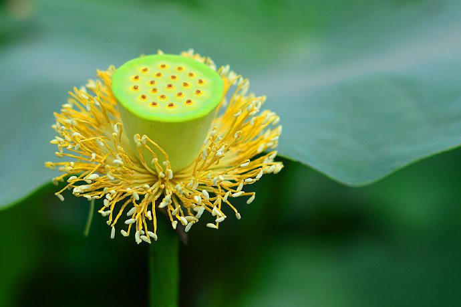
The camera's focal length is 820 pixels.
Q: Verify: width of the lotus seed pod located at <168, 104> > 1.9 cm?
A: yes
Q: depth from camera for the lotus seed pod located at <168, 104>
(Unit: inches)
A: ~10.0 in
